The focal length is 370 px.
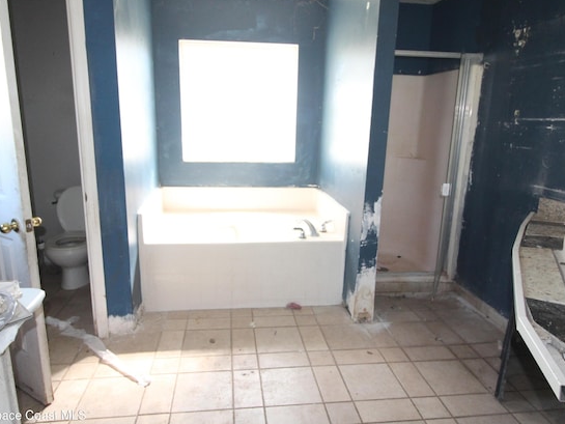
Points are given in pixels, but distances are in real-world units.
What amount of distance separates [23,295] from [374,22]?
218 centimetres

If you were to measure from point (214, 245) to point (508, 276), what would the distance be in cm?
193

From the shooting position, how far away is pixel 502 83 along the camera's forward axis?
250 centimetres

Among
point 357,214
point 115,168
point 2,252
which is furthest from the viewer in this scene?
point 357,214

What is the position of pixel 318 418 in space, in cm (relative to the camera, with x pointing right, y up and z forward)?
(16, -92, 166)

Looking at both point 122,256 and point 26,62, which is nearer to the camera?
point 122,256

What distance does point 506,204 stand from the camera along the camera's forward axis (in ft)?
8.04

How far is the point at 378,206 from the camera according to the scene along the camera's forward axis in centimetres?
237

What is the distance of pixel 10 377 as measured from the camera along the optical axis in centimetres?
106

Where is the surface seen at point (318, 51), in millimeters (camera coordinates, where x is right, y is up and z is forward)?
(310, 1377, 3216)

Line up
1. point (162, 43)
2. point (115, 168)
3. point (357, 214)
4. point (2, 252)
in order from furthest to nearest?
point (162, 43)
point (357, 214)
point (115, 168)
point (2, 252)

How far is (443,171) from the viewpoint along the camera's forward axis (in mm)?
3133

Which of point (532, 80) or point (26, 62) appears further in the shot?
point (26, 62)

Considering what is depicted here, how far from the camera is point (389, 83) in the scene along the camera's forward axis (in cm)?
223

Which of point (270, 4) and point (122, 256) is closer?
point (122, 256)

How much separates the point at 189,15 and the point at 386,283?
2.65 metres

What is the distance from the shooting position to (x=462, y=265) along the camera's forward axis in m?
2.95

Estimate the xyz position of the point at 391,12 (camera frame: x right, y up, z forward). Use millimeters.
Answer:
(619, 1132, 2142)

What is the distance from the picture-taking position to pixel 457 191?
2882mm

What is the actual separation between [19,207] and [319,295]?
189 centimetres

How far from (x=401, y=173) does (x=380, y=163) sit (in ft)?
4.41

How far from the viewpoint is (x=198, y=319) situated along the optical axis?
2.46 m

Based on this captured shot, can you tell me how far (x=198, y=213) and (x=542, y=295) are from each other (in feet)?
8.37
